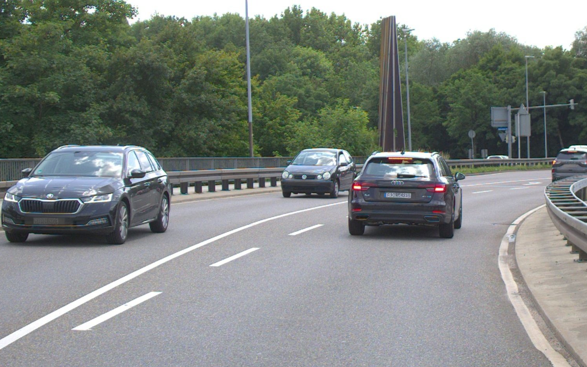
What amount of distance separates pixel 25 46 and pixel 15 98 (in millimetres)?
2623

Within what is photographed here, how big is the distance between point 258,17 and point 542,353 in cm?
4396

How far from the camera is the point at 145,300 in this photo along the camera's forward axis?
43.4 feet

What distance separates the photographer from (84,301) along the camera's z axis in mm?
13039

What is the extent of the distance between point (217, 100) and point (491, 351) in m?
43.3

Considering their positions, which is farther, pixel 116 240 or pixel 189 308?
pixel 116 240

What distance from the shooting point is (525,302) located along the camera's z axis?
43.9 ft

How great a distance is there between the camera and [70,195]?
787 inches

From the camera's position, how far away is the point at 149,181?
21589 mm

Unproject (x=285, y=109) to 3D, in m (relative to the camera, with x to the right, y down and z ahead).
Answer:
(-0.41, -3.71, 67.87)

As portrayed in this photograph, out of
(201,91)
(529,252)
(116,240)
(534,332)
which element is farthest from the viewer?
(201,91)

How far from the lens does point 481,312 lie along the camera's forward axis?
12.7 m

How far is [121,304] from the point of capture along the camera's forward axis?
42.0 ft

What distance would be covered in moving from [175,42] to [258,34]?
15.7 feet

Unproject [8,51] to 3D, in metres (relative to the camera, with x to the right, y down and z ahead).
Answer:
(-11.22, -5.16, 52.73)

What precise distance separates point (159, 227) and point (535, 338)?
13651mm

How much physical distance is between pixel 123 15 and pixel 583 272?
43.6 metres

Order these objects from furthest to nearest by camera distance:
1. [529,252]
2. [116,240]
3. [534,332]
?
[116,240]
[529,252]
[534,332]

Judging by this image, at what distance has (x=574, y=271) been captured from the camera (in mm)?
15747

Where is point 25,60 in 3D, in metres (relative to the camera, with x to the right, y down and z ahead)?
(-10.25, -4.68, 51.31)

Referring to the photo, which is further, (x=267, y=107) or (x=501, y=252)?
(x=267, y=107)

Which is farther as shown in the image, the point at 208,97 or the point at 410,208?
the point at 208,97

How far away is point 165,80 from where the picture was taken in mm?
52012
